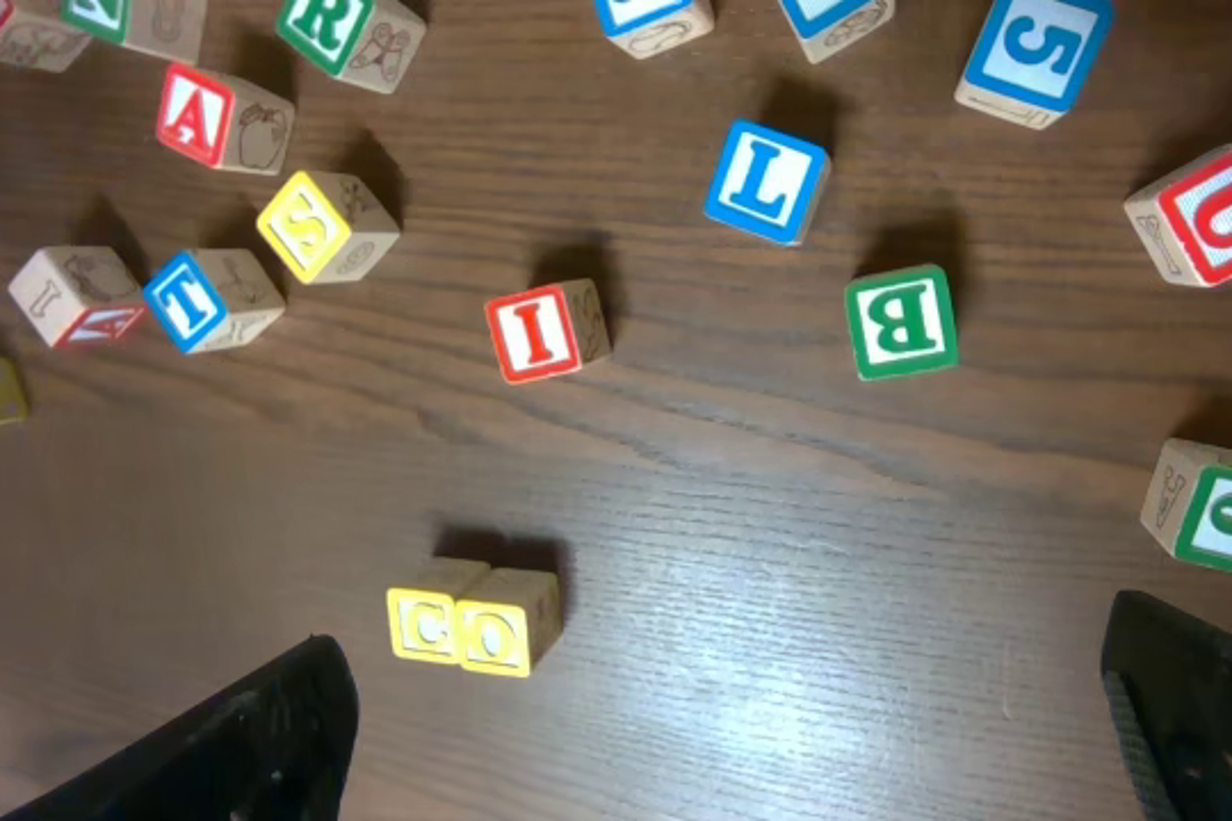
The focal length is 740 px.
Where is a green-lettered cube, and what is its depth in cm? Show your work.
Location: (900, 304)
Endpoints: (893, 273), (910, 374)
Apparent size = √((910 − 893)² + (374 − 273)²) = 102 px
Physical size ≈ 3.1 cm
Distance from the camera = focal length × physical size / apparent size = 740 × 3.1 / 102 = 22.5 cm
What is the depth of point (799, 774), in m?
0.297
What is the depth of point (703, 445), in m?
0.277
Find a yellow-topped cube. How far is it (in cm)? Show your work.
Location: (327, 226)
Endpoints: (289, 265), (367, 188)
Apparent size = √((367 − 289)² + (265 − 188)²) = 110 px
Physical size ≈ 4.1 cm
Distance from the camera = focal length × physical size / apparent size = 740 × 4.1 / 110 = 27.6 cm
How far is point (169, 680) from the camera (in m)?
0.371
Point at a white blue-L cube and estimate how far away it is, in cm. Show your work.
Location: (772, 172)
Endpoints: (750, 233), (785, 134)
Apparent size = √((785 − 750)² + (233 − 134)²) = 105 px
Physical size ≈ 3.0 cm
Distance from the camera = focal length × physical size / apparent size = 740 × 3.0 / 105 = 21.1 cm
